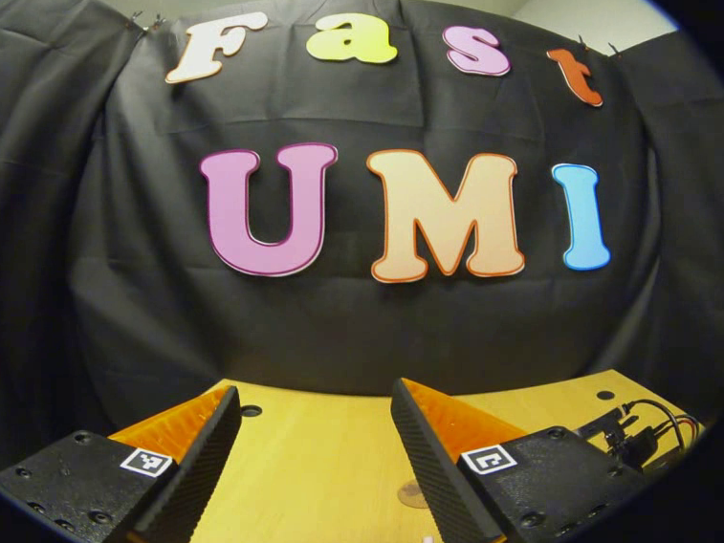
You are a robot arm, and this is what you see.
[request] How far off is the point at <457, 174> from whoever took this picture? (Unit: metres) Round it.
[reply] 0.59
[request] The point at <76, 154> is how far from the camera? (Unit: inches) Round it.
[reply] 17
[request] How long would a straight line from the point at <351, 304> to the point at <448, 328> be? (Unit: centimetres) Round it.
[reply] 22
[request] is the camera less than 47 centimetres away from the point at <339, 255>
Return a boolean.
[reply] False
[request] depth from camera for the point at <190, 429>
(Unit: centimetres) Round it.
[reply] 8
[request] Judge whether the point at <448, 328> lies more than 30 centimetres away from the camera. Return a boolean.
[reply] True
